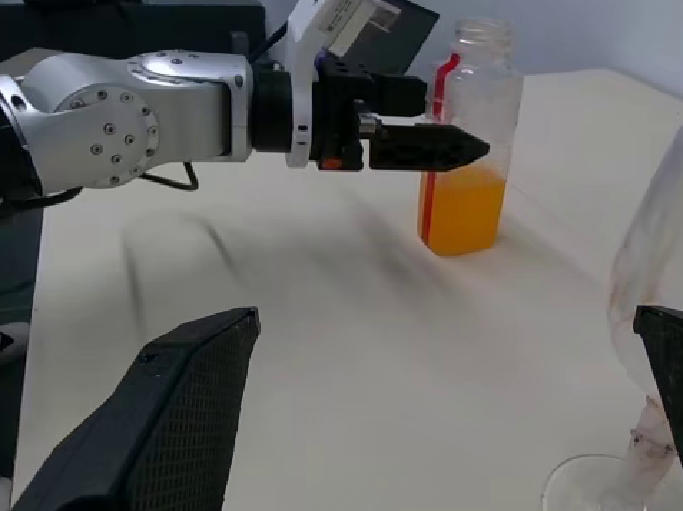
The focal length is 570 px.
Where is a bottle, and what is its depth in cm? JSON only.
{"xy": [476, 92], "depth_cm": 34.7}
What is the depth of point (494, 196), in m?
0.414
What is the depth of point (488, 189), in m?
0.407
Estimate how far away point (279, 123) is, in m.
0.341
